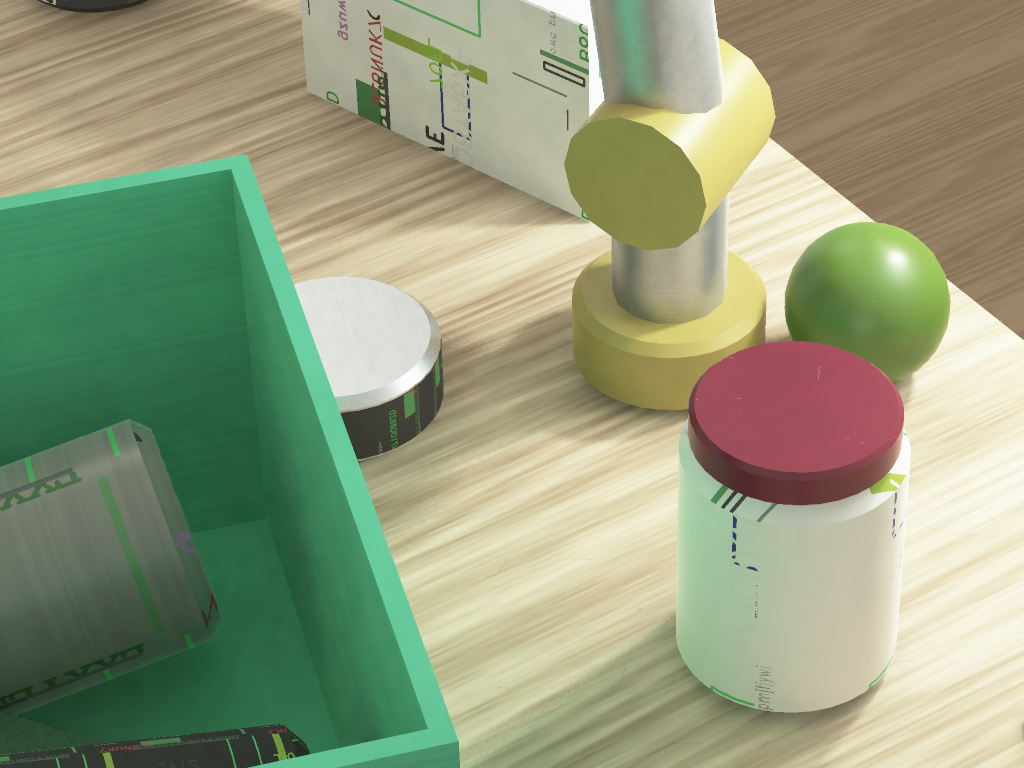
What is the true 3D distance from the surface at x=938, y=19 to the ball located at x=870, y=296? (in centimetres) Tell me briefly. Answer: Around 199.8 cm.
how far apart the jar located at x=791, y=526 and the surface at x=71, y=88
(in centimetres) Tell me briefly. Answer: Best guess: 52.4 cm.
Is the jar located at x=791, y=526 further away from the camera than the ball located at x=870, y=296? Answer yes or no. Answer: no
If I'm looking through this camera, how far away is the surface at x=908, y=583? (in centimetres) Answer in a sentence. Answer: I'd estimate 116.3 cm.
Depth estimate for the surface at x=304, y=411, please. (in centimetres) Answer in a sentence. Answer: It's about 101.5 cm away.
Is the surface at x=690, y=656 set back farther from the camera than the surface at x=938, y=19? Answer yes or no. Answer: no
